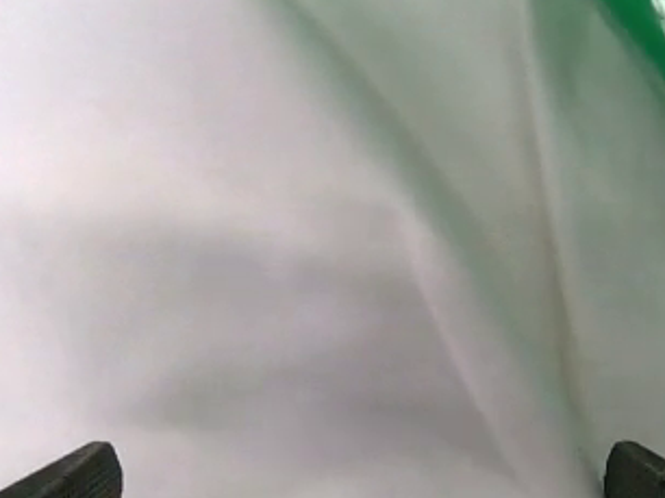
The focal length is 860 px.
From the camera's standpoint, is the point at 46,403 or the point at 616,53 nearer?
the point at 616,53

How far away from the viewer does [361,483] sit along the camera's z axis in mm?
184

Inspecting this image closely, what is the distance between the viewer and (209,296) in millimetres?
183

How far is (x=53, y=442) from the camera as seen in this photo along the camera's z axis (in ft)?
0.64

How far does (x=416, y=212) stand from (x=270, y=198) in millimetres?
30

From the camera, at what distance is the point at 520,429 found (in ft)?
0.58

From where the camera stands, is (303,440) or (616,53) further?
(303,440)

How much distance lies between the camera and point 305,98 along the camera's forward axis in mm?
172

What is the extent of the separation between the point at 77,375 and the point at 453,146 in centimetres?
9.6

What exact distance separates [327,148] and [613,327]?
0.07m

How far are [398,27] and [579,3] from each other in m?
0.03

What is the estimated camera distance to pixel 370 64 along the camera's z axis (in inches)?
6.65

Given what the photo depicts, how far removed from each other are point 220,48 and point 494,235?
0.07 metres

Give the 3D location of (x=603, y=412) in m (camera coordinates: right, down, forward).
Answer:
(0.056, 0.034, 0.173)

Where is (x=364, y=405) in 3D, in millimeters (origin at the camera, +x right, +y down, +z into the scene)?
(7, 34, 181)

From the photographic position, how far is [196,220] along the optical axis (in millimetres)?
180

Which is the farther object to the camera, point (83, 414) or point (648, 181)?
point (83, 414)

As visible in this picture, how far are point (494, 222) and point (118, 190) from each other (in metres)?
0.08

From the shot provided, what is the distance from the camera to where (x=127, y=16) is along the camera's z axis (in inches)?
6.90

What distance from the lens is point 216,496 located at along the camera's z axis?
7.51 inches

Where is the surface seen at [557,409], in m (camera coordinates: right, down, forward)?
(0.047, 0.034, 0.174)
